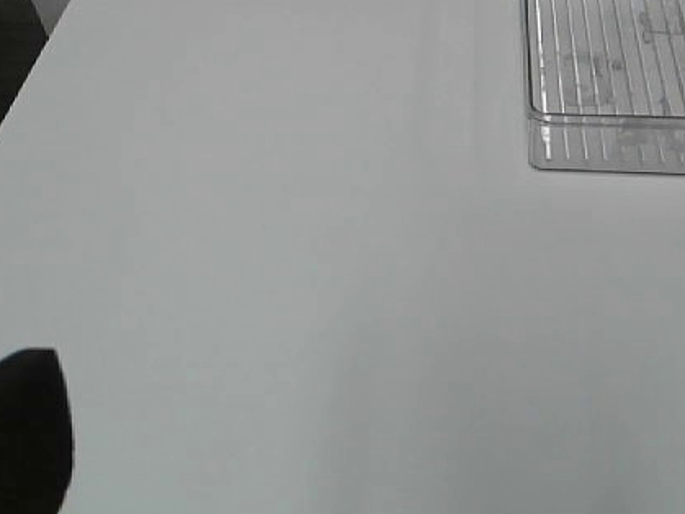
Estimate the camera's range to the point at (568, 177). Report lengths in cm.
~46.3 cm
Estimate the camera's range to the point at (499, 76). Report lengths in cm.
~51.5 cm
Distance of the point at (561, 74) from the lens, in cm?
~51.3 cm
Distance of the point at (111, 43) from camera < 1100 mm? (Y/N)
Y
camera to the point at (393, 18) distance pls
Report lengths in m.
~0.554 m
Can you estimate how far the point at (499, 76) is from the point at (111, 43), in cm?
~26.4 cm
